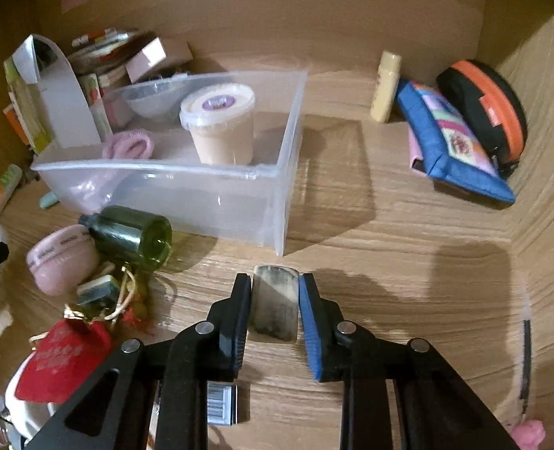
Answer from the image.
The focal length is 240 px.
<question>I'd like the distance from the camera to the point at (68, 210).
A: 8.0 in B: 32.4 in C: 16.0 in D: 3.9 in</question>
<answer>A</answer>
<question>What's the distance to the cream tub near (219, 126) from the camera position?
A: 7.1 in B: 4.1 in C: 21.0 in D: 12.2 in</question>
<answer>A</answer>
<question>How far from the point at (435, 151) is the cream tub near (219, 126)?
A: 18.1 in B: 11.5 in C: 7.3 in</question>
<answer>C</answer>
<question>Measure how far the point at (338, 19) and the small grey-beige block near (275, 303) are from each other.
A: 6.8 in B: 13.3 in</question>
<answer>B</answer>
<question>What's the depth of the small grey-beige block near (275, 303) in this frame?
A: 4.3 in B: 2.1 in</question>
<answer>A</answer>
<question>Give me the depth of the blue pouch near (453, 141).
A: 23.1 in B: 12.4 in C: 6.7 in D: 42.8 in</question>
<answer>C</answer>
